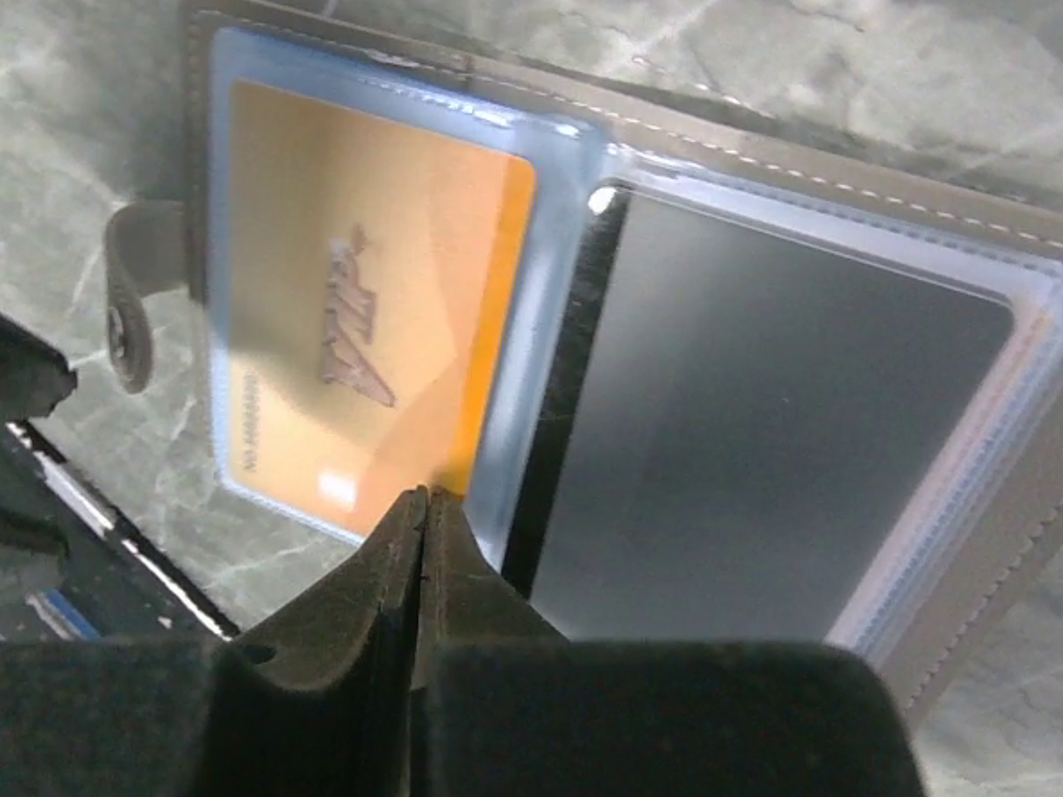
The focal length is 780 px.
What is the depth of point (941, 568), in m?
0.117
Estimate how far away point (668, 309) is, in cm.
11.6
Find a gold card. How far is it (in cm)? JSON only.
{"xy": [377, 209], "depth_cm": 12.9}
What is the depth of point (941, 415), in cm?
10.7
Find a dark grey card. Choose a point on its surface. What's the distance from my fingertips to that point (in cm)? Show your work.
Where the fingertips would meet: at (427, 509), depth ≈ 14.9 cm
Dark grey card: at (774, 365), depth ≈ 11.3 cm
Forward = object depth - fingertip depth = 11.3 - 14.9 = -3.6 cm
Right of the fingertips ≈ 5.2 cm
Down from the fingertips ≈ -2.5 cm
Total distance = √(forward² + right² + down²) = √((-3.6)² + 5.2² + (-2.5)²) = 6.8 cm
